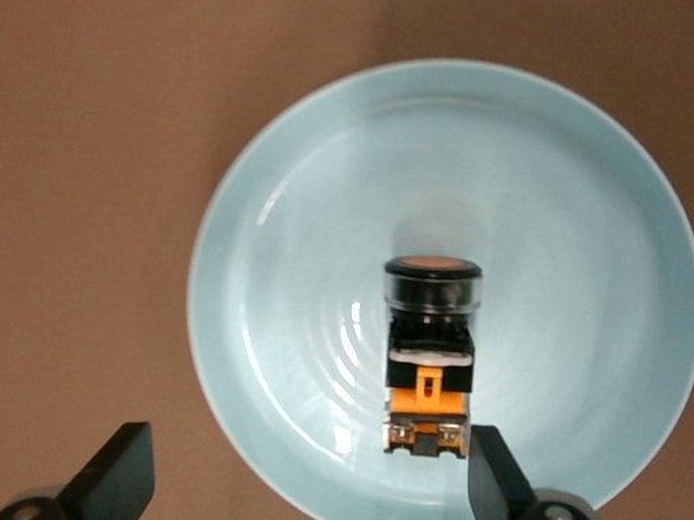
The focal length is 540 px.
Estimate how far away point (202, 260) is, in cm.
20.4
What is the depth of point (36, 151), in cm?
22.4
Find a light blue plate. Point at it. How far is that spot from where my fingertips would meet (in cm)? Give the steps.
Where the fingertips would meet: pixel (311, 454), depth ≈ 16.4 cm
Light blue plate: pixel (481, 162), depth ≈ 19.6 cm
Forward = object depth - fingertip depth = 19.6 - 16.4 = 3.2 cm
Right of the fingertips ≈ 6.0 cm
Down from the fingertips ≈ -9.4 cm
Total distance = sqrt(forward^2 + right^2 + down^2) = sqrt(3.2^2 + 6.0^2 + (-9.4)^2) = 11.6 cm
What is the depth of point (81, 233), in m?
0.227
